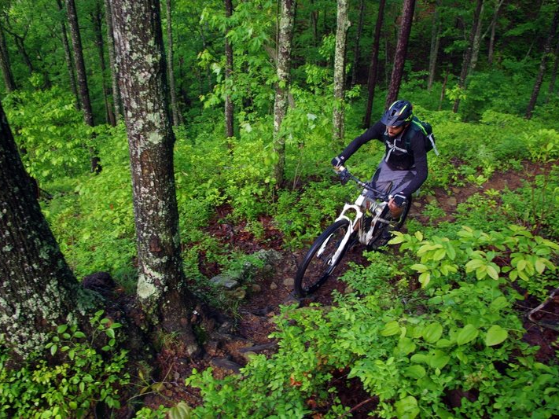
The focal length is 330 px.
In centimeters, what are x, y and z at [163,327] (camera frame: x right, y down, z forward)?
(-131, 134, 379)

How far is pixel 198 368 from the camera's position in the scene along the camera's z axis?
373 centimetres

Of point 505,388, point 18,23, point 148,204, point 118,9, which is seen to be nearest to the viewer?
point 505,388

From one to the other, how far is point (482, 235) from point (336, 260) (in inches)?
95.5

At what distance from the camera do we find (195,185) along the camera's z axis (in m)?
7.40

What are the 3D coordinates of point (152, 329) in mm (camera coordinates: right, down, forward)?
(-1421, 1351, 3755)

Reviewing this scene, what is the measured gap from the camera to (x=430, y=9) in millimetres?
28721

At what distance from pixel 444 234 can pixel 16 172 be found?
5.16 m

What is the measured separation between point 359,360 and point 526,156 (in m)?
8.50

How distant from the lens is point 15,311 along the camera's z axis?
116 inches

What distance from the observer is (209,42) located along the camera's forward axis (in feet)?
73.1

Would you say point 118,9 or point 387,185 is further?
point 387,185

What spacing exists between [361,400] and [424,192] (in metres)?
5.47

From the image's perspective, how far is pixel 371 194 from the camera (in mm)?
5013

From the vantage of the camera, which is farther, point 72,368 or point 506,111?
point 506,111

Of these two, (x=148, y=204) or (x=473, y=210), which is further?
(x=473, y=210)

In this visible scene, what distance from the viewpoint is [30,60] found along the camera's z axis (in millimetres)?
22426

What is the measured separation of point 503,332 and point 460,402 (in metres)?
0.96

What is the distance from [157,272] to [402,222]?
14.4ft

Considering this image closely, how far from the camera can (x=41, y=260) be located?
2.98m

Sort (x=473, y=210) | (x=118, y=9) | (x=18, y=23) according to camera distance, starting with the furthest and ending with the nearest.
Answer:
1. (x=18, y=23)
2. (x=473, y=210)
3. (x=118, y=9)

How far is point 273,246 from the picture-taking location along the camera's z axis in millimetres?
6105

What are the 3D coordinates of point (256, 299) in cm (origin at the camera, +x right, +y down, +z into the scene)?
(-34, 135, 501)
